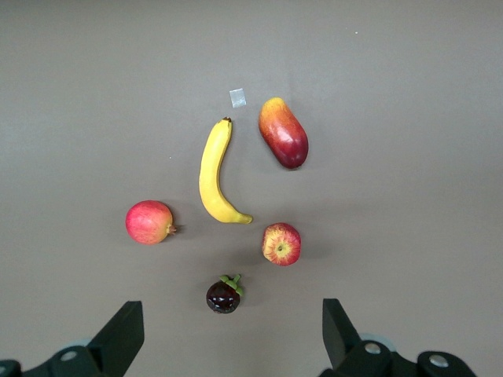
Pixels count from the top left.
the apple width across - 6.4 cm
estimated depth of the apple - 50.3 cm
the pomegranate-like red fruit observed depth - 50.5 cm
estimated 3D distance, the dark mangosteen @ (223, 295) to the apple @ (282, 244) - 14.5 cm
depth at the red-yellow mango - 48.5 cm
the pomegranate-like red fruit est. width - 7.7 cm
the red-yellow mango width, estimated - 6.1 cm
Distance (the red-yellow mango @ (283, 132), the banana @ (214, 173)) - 13.6 cm
